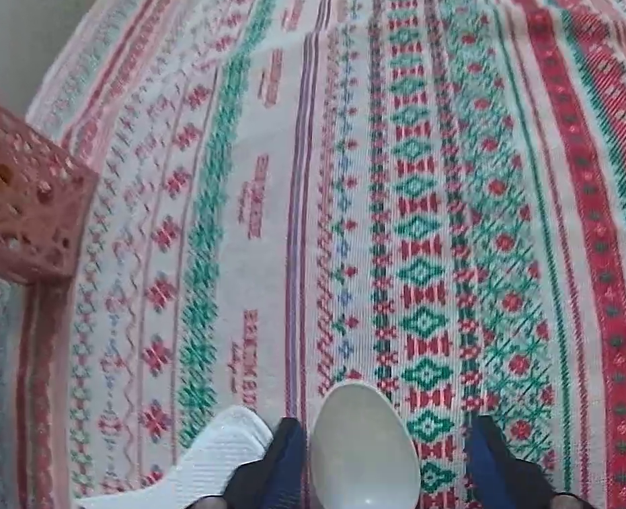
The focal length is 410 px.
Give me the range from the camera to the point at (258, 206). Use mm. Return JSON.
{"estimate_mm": 182}
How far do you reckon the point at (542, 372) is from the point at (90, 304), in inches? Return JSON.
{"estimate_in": 8.5}
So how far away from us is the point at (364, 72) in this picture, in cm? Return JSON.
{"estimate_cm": 19.0}
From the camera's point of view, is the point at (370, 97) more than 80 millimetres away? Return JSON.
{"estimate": true}
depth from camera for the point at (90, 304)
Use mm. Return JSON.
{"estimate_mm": 204}
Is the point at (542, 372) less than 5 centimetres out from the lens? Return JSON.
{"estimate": false}
